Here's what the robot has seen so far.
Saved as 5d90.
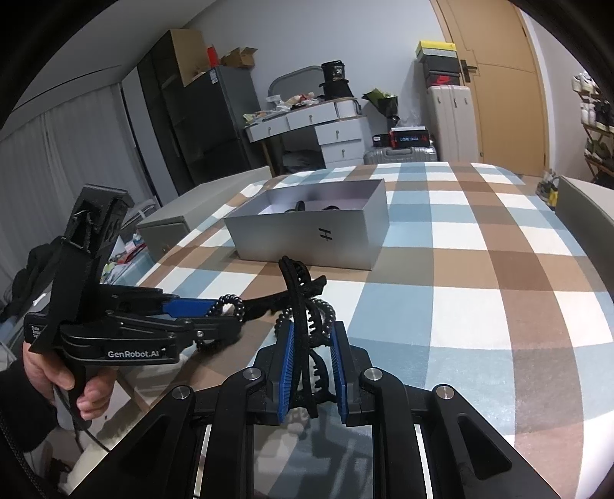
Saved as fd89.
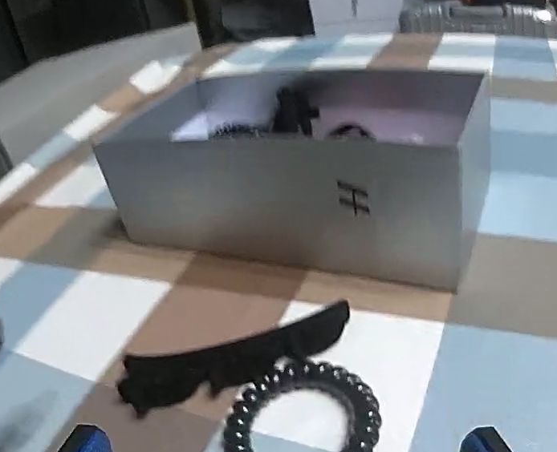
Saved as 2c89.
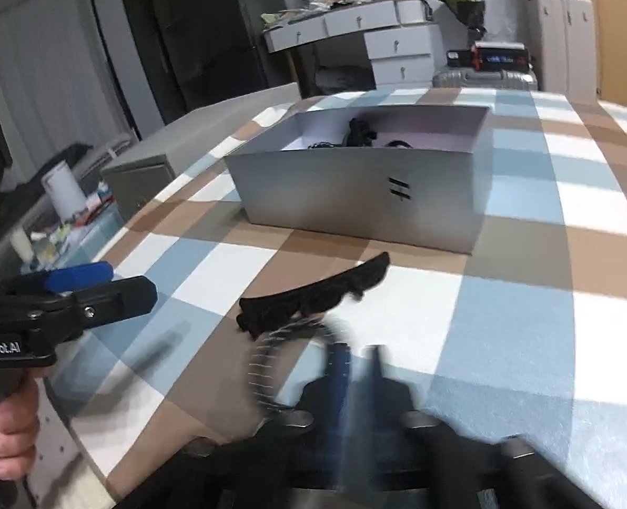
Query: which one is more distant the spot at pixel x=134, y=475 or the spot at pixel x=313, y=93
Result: spot at pixel x=313, y=93
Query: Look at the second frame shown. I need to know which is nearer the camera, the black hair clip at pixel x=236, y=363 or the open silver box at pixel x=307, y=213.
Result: black hair clip
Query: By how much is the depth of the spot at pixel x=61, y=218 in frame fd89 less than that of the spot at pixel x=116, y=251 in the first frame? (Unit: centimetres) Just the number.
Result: 61.6
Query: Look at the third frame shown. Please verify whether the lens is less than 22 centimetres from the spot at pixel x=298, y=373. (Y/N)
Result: Y
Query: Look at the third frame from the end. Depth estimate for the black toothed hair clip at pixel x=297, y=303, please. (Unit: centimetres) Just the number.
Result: 12.8
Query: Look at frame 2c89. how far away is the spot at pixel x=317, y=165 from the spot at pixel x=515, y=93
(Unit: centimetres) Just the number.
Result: 46.3
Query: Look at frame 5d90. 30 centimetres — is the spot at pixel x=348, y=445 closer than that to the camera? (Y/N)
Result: Y
